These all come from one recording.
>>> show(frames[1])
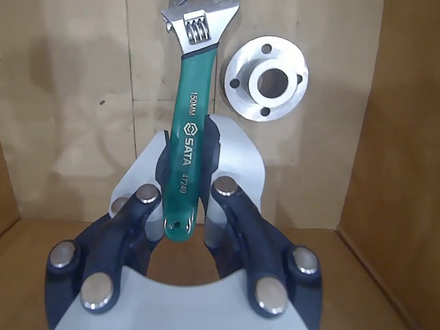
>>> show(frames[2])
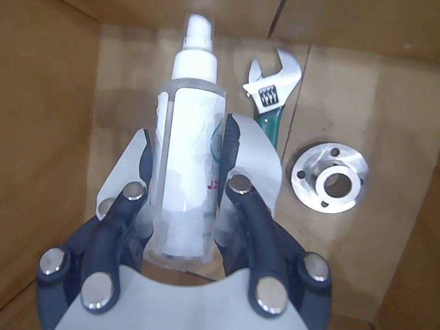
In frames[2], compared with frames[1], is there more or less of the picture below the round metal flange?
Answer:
less
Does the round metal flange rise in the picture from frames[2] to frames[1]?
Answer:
yes
